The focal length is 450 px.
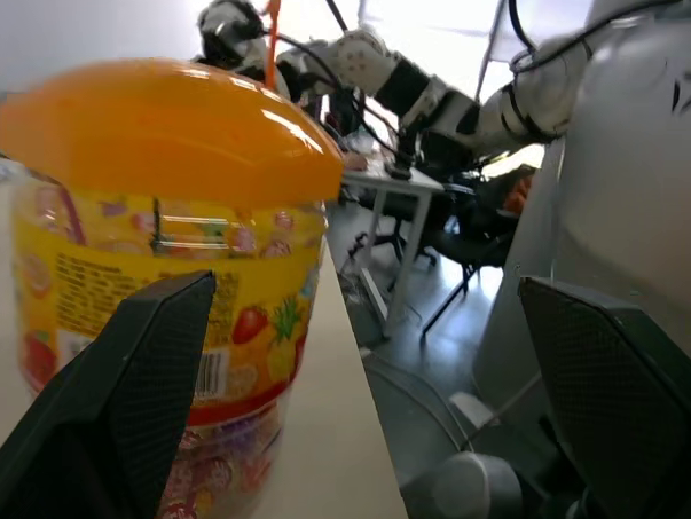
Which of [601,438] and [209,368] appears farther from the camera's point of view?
[209,368]

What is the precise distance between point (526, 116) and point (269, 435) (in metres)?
0.35

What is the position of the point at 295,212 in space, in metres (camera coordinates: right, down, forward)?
(-0.019, -0.018, 0.169)

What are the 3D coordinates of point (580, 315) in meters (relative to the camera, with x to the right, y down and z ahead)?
(0.042, 0.010, 0.081)

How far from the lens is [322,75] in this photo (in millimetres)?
463

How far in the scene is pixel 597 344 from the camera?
75 millimetres

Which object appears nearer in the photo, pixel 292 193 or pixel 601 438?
pixel 601 438

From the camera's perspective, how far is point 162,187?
0.14 meters

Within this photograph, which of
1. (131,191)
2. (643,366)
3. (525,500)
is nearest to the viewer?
(643,366)

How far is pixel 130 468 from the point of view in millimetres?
61

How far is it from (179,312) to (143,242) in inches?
2.91

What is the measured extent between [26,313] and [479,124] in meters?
0.42

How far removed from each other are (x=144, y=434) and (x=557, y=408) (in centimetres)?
7.4

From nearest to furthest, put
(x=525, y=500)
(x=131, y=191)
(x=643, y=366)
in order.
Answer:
(x=643, y=366) → (x=131, y=191) → (x=525, y=500)

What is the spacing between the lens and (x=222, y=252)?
0.16 m

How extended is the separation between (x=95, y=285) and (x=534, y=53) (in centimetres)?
40.0

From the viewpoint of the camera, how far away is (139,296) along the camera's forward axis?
0.253 ft

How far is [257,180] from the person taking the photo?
15.5 centimetres

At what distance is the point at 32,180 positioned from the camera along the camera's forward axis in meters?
0.15

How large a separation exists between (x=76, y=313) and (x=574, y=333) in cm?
15.1

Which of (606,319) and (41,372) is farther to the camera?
(41,372)

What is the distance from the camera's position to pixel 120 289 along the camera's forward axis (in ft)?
0.48

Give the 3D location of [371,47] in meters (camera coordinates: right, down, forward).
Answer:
(0.026, -0.212, 0.451)
